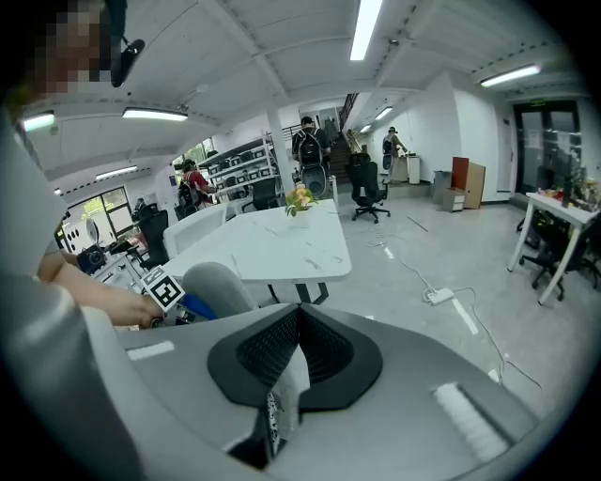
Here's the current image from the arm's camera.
- How much distance separates the camera from the spot at (276, 256)?
- 0.372 m.
- what's the real distance the spot at (223, 177) to the spot at (399, 122)
- 5.481 m.
- Would you say the spot at (399, 122) sits under 6 m away from the camera? Write 1 for yes and 0 for no.
- 1
- How far into the scene is the spot at (223, 177), counting from the camera?
- 3.402 m.
- Verify: the spot at (281, 281) has smaller depth from the camera than the spot at (236, 180). Write 1 for yes and 0 for no.
- 1
- Check whether the distance from the camera to the spot at (314, 278) exceeds 0.11 m. Write 1 for yes and 0 for no.
- 1
- What is the depth value of the spot at (327, 210)?
- 0.662 m.
